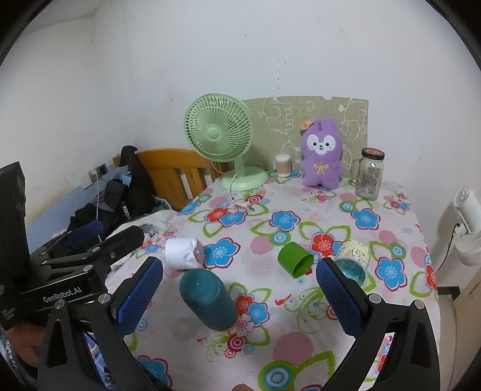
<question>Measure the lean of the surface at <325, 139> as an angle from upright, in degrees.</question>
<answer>41 degrees.</answer>
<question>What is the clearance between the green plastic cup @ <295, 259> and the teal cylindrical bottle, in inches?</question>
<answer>4.4 inches.</answer>
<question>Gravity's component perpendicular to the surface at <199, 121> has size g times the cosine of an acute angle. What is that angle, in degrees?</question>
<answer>83 degrees.</answer>
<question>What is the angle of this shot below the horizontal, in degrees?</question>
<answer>29 degrees.</answer>
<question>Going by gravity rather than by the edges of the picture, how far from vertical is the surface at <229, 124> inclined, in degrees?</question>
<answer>2 degrees.</answer>
